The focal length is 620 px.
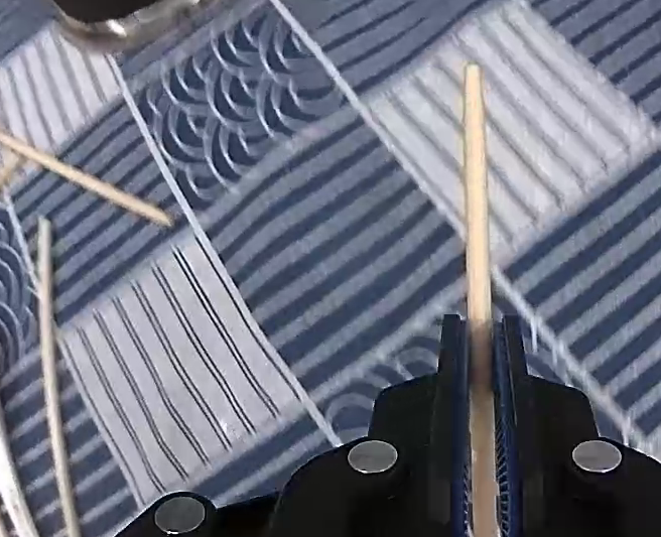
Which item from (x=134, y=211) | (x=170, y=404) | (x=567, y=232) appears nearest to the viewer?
(x=567, y=232)

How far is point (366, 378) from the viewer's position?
19.4 centimetres

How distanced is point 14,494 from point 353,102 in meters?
0.202

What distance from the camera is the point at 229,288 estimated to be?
0.213 meters

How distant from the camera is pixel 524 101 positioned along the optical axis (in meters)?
0.200

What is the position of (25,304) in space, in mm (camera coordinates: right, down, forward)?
(-128, 19, 237)

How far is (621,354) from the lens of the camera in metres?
0.173

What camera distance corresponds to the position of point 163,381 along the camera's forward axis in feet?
0.694

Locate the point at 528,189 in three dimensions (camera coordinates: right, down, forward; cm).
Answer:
(6.4, -2.5, 19.3)

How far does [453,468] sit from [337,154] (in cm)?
14.9

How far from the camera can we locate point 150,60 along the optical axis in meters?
0.249

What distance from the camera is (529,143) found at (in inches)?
7.73

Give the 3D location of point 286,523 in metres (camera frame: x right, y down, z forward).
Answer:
(-0.007, 0.032, 0.074)

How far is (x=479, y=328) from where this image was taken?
0.395 feet

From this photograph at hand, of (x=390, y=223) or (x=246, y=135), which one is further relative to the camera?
(x=246, y=135)

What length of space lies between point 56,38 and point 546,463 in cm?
28.8

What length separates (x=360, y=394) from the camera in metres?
0.193

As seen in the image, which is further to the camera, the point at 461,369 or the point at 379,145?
the point at 379,145

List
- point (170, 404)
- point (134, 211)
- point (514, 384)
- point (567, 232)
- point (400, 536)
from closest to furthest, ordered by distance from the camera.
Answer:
point (400, 536) → point (514, 384) → point (567, 232) → point (170, 404) → point (134, 211)

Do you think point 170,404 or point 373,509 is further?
point 170,404

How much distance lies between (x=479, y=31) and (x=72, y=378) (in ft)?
0.663

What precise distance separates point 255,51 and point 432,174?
0.090 meters

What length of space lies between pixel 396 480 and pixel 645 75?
17.7 cm
